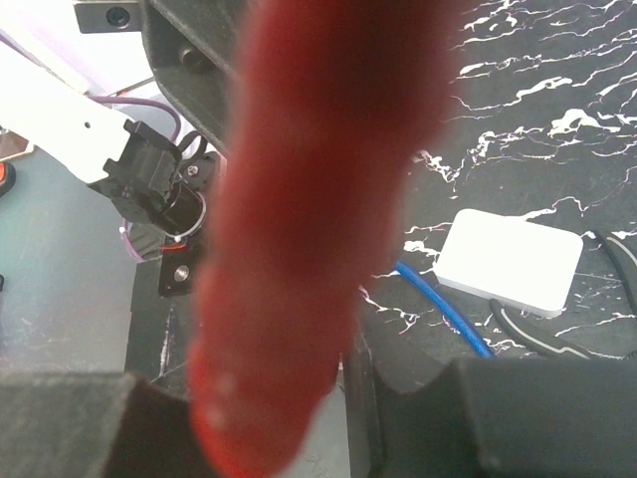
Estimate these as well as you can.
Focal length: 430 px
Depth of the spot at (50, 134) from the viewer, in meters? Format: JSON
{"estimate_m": 0.381}

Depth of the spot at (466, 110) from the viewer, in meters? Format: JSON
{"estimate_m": 0.464}

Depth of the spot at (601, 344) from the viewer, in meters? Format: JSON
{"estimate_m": 0.325}

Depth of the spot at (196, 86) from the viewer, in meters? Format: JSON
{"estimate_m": 0.119}

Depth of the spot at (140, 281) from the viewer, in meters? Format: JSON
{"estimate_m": 0.533}

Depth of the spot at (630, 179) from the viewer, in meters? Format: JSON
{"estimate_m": 0.369}

